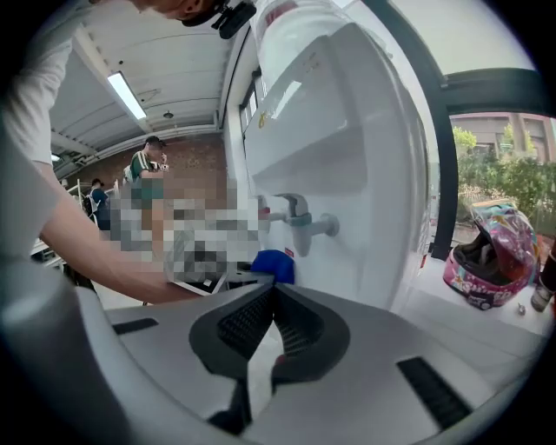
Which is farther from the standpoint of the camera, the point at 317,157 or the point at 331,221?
the point at 331,221

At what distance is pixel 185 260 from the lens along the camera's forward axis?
0.142 m

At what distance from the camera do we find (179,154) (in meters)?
2.659

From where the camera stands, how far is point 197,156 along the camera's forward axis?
2.838 meters

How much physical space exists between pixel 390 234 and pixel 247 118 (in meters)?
2.866

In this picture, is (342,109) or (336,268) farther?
(336,268)

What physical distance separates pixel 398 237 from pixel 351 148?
0.067 meters

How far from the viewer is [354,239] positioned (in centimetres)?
12.4

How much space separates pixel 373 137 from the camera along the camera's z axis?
2.40 inches

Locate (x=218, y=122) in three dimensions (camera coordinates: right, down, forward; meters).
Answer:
(-1.406, -2.550, 2.631)

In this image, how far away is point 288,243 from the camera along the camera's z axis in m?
0.265

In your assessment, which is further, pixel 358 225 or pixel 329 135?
pixel 358 225

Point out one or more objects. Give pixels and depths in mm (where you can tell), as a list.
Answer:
- cloth (274, 264): 263 mm
- pink helmet (486, 253)
- dispenser (347, 156): 85 mm

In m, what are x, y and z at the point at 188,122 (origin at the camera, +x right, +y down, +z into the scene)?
(-2.207, -2.586, 2.481)

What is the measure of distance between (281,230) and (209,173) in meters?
3.485

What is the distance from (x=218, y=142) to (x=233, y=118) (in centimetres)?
106.8

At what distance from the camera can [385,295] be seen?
7.5cm

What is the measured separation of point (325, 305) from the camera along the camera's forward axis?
7.1 centimetres
